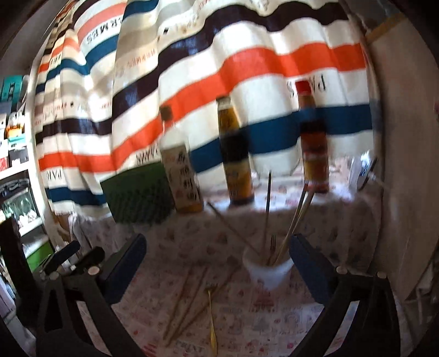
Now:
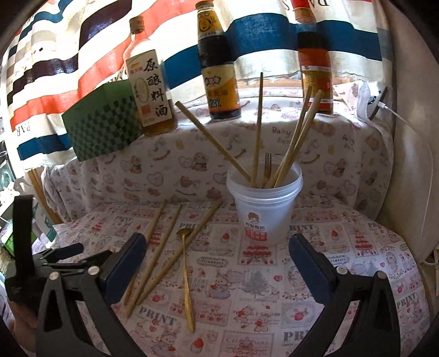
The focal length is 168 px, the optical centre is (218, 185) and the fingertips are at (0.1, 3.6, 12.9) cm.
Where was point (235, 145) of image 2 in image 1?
[249, 225]
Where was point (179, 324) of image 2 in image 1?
[206, 351]
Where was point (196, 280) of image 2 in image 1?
[219, 323]
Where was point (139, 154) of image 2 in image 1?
[173, 228]
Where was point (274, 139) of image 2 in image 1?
[278, 222]
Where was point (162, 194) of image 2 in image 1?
[190, 258]
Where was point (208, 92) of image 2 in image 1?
[228, 183]
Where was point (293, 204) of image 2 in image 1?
[291, 270]
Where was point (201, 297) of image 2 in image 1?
[223, 334]
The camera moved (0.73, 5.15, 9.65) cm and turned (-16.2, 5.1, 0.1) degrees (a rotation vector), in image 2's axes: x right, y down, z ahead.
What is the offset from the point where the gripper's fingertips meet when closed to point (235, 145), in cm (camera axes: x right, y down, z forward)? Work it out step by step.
In image 1: (249, 225)
Lens distortion: too large to triangulate
Depth by eye ≈ 26.4 cm
Right of the camera ≈ 2.7 cm
Down from the camera ≈ -6.5 cm
From the fingertips = (right, down, depth) - fingertips = (2.7, -6.5, 26.4) - (0.1, 3.6, 12.9) = (2.6, -10.1, 13.5) cm
Would the fingertips close on that exact spot? no
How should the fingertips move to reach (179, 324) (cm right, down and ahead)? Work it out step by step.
In image 1: (206, 351)
Lens distortion: too large to triangulate
Depth by eye ≈ 14.1 cm
Right of the camera ≈ -4.5 cm
Down from the camera ≈ 16.0 cm
From the fingertips = (right, down, depth) - fingertips = (-4.5, 16.0, 14.1) - (0.1, 3.6, 12.9) = (-4.6, 12.4, 1.2) cm
Would the fingertips close on that exact spot? no
